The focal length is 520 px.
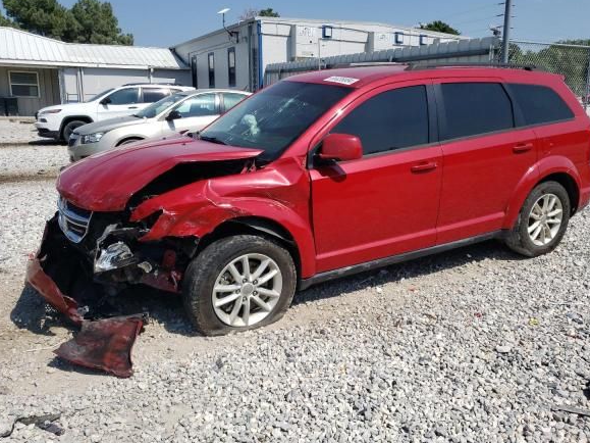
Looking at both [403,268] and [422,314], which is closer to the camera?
[422,314]

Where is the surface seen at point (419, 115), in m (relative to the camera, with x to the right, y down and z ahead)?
(1.06, -0.90, 4.38)

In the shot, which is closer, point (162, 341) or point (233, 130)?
point (162, 341)

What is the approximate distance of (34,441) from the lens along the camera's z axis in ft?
8.96

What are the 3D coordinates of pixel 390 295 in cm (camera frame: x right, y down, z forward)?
(84, 65, 453)

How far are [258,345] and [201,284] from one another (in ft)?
1.96

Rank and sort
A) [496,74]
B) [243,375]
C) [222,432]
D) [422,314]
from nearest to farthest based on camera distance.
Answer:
[222,432]
[243,375]
[422,314]
[496,74]

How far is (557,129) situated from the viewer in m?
5.17

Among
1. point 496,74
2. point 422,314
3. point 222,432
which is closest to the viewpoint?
point 222,432

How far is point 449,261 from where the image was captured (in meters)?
5.33

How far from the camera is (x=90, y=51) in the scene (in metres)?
31.5

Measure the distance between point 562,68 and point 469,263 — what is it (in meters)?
8.59

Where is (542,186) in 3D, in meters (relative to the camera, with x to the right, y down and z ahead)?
(2.49, -0.35, 5.15)

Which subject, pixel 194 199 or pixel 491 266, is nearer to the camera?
pixel 194 199

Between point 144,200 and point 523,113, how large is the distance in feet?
12.0

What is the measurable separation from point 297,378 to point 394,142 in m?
2.07

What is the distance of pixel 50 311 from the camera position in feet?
13.6

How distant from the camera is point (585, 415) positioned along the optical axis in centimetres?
291

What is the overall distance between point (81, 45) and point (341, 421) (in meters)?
34.6

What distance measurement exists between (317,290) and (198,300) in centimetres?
136

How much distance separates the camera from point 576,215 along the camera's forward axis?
6961mm

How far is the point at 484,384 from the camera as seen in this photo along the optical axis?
126 inches

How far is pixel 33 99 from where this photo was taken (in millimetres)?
30146
